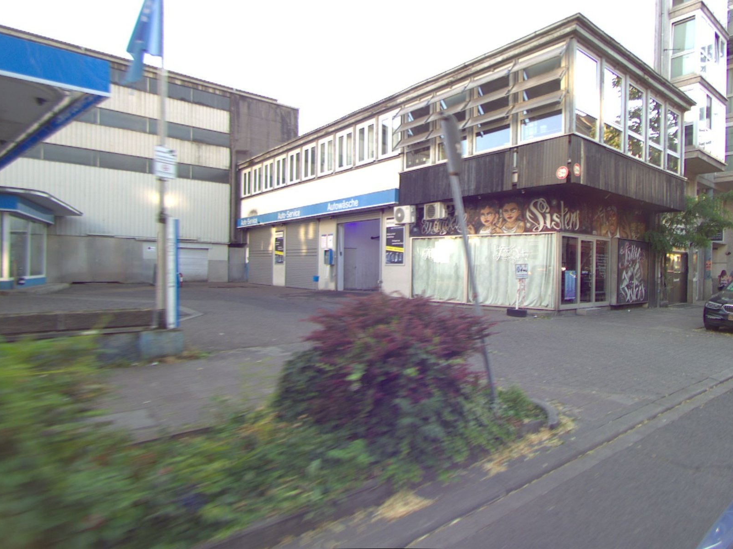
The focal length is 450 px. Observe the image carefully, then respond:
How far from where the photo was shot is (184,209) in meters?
25.9

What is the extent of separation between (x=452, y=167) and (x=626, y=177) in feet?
34.3

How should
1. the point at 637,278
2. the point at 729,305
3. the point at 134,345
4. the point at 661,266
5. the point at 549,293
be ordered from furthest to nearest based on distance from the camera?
the point at 661,266 → the point at 637,278 → the point at 549,293 → the point at 729,305 → the point at 134,345

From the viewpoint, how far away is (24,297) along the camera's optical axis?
14.0 metres

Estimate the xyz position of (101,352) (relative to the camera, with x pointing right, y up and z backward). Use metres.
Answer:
(-3.34, -0.95, -5.93)

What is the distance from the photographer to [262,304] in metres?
13.6

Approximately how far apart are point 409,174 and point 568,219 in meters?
5.44

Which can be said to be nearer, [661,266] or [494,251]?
[494,251]

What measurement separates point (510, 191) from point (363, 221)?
9443 millimetres

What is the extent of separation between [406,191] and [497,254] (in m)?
3.86

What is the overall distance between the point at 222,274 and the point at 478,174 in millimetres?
18570

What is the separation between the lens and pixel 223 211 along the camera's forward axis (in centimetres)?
2717

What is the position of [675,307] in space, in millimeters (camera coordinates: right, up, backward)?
(11204, -1147, -15955)

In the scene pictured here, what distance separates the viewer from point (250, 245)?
1097 inches

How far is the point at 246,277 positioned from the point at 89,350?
22785 millimetres

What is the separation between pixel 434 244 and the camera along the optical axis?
1572 cm

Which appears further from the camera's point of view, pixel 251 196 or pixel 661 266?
pixel 251 196

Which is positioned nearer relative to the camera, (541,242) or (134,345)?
(134,345)

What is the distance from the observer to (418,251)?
1625 centimetres

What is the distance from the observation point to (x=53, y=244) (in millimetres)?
22436

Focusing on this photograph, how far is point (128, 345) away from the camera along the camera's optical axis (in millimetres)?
6111

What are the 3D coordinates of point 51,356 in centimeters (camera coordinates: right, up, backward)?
(-376, -94, -565)

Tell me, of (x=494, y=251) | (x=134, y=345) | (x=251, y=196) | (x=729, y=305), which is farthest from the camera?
(x=251, y=196)
